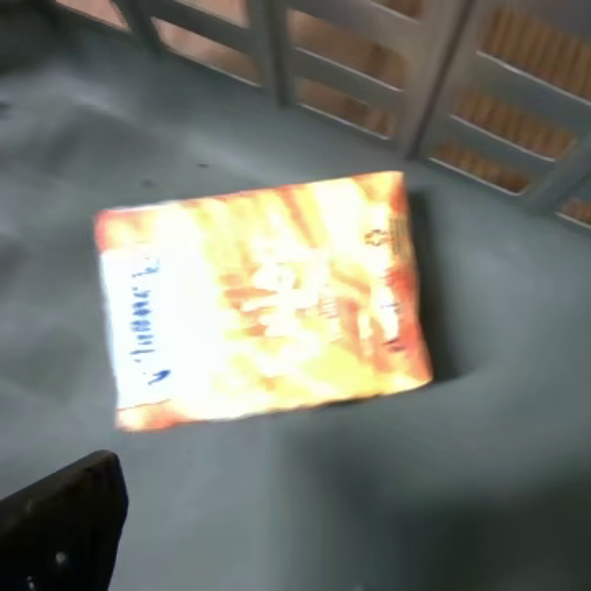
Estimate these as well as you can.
### Would you say the orange packet is less than 2.4 cm from the gripper's fingertips? Yes or no?
no

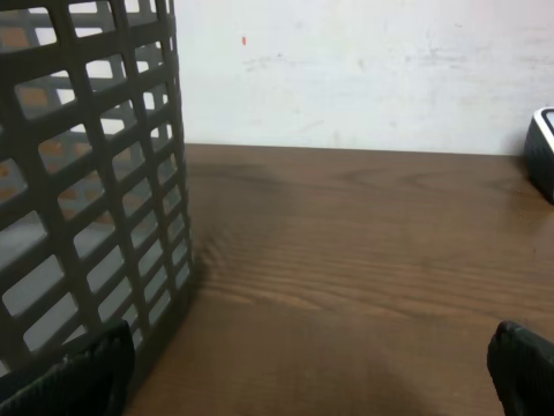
### Would you say the grey basket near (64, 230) is less than 7 cm from the gripper's fingertips? Yes or no?
no

